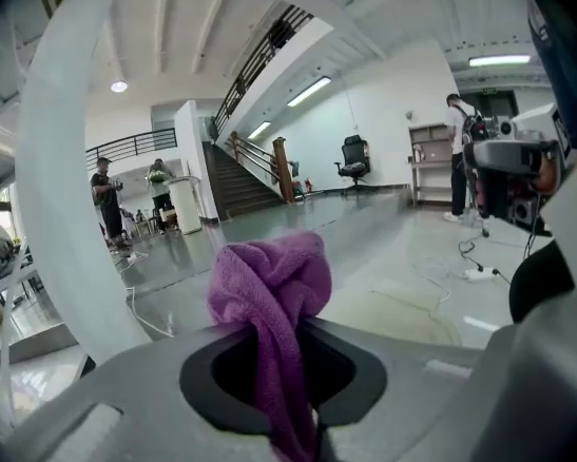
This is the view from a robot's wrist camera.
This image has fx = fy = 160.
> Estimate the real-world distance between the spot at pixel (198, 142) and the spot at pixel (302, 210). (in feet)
6.1
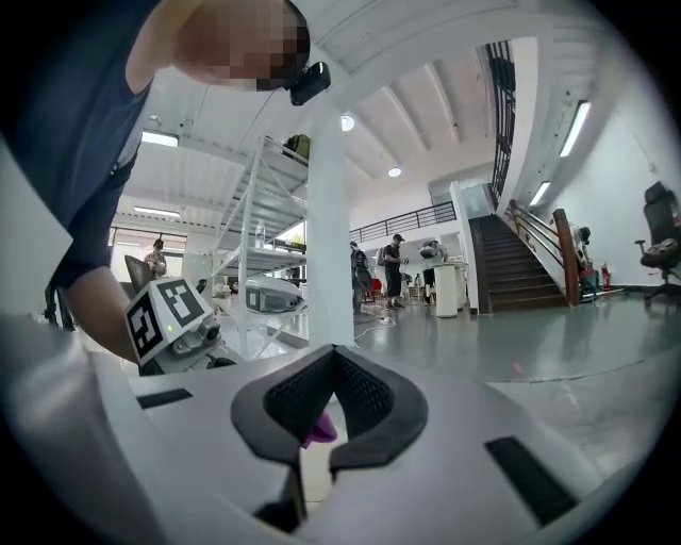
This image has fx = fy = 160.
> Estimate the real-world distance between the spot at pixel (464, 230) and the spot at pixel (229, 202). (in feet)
10.5
